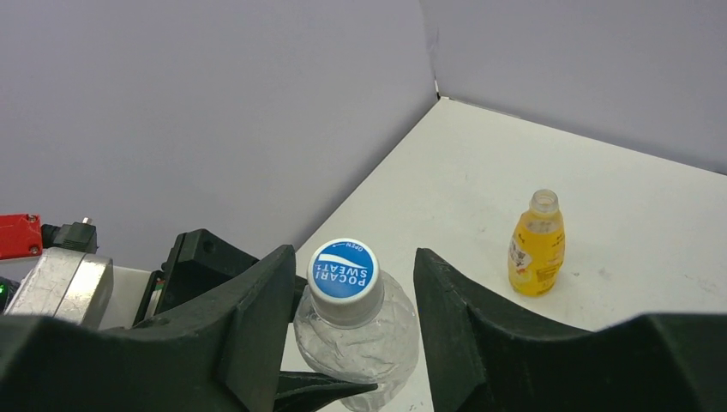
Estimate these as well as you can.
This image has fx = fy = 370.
If a robot used the cap seen at (344, 279)'s position as its estimate of where the yellow bottle seen at (536, 252) is, which way would that estimate be off in the image, left or right? Left.
If the cap seen at (344, 279) were turned to face away from the yellow bottle seen at (536, 252), which way would it face in the image, right or left? Left.
With fake shallow focus locked on the nearest part of the scene, which of the cap seen at (344, 279) or the yellow bottle seen at (536, 252) would look softer? The yellow bottle.
